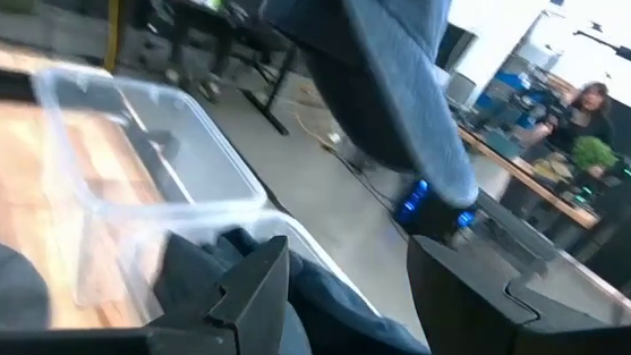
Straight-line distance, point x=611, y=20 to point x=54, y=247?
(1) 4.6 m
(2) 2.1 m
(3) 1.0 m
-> (1)
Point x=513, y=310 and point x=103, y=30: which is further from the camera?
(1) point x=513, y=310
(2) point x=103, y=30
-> (2)
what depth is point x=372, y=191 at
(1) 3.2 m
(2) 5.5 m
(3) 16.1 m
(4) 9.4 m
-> (1)
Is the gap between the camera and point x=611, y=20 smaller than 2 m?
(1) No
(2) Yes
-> (1)
